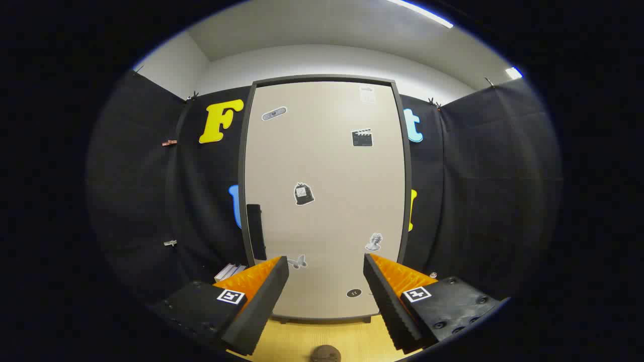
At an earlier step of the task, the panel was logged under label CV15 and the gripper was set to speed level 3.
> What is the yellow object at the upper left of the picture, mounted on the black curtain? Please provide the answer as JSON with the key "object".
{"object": "letter F"}
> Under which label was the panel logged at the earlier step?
The panel was logged under label CV15.
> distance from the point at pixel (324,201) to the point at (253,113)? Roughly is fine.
The segment joining the point at pixel (324,201) and the point at (253,113) has a length of 319 mm.
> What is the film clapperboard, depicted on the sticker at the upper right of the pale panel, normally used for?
Marking takes during filming
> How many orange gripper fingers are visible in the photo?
There are two orange gripper fingers visible.
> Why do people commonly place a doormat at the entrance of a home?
People place a doormat there so that dirt and moisture can be wiped from shoes before entering.
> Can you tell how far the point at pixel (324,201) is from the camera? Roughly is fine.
Along the camera's viewing axis, the point at pixel (324,201) is 372 mm out.
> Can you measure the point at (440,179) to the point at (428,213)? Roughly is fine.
Measured in 3D, the distance from the point at (440,179) to the point at (428,213) is 277 mm.
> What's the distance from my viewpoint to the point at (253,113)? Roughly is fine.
The range from the camera to the point at (253,113) is 360 mm.
